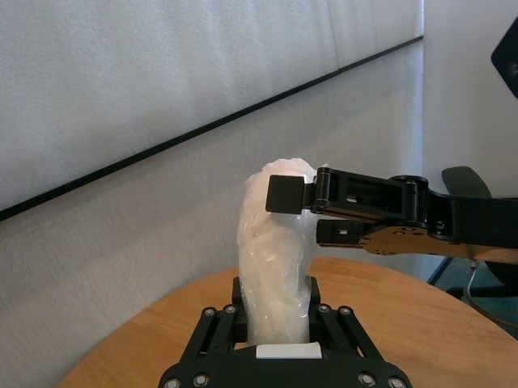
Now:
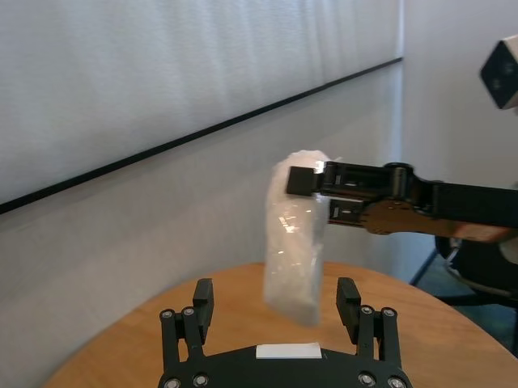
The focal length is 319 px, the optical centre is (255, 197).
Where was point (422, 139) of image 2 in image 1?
[446, 123]
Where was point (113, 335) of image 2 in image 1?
[124, 335]
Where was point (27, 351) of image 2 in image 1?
[40, 352]
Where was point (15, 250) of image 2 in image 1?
[22, 254]
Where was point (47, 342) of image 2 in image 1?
[59, 343]
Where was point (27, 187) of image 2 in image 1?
[28, 191]
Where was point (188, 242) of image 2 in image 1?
[197, 240]
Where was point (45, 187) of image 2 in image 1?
[47, 190]
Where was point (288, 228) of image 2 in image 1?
moved
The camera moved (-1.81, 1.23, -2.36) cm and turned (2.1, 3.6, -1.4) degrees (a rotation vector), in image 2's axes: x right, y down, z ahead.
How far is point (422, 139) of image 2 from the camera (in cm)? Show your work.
Same point in image 1: (446, 123)
Lens distortion: small
Without the rotation = (446, 123) rotated by (-2.1, -3.6, 1.4) degrees = (420, 142)
Shift in y = 142 − 139 = 3 px, too small to triangulate
Depth ≈ 108.9 cm
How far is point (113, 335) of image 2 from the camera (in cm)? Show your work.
Same point in image 1: (124, 335)
Lens distortion: small
Without the rotation = (124, 335) rotated by (-2.1, -3.6, 1.4) degrees = (94, 350)
Shift in x = 94 − 113 = -19 px
Pixels from centre = 94 − 255 = -161 px
Depth = (focal length × move right − pixels from centre × move ahead) ÷ shift = (319 × (-1.81) − (-161) × (-2.36)) ÷ (-19) = (-577.39 − 379.96) ÷ (-19) = -957.35 ÷ (-19) = 50.4 cm
